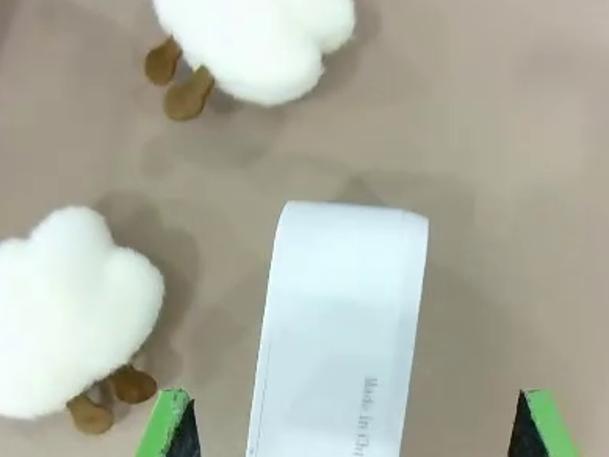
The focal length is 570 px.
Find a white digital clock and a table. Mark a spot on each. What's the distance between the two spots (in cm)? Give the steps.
White digital clock: at (335, 345), depth ≈ 16.7 cm
Table: at (537, 110), depth ≈ 24.1 cm
Difference in the image plane ≈ 13.1 cm
Depth difference = 24.1 − 16.7 = 7.4 cm
Straight-line distance = √(difference in the image plane² + depth difference²) = √(13.1² + 7.4²) = 15.0 cm
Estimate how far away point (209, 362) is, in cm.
24.1
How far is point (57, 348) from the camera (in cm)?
20.6
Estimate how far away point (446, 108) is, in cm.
24.4
